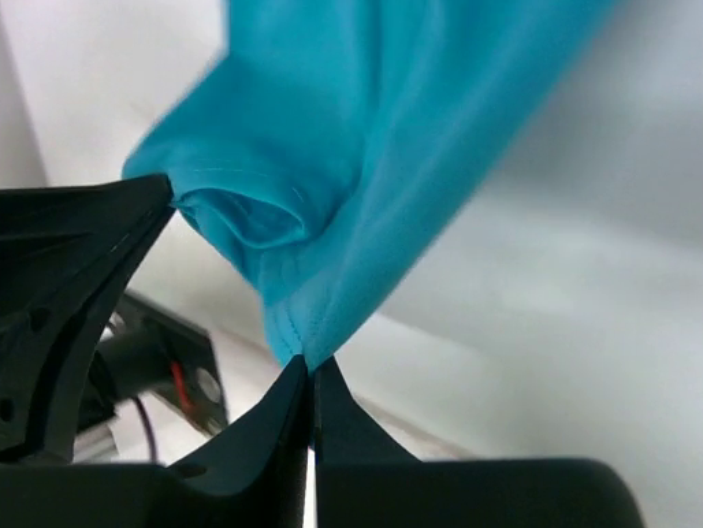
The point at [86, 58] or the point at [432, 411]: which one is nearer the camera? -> the point at [432, 411]
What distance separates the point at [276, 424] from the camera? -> 3.7 inches
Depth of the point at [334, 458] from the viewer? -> 3.0 inches
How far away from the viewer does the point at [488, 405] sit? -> 9.7 inches
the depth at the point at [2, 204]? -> 8.2 inches
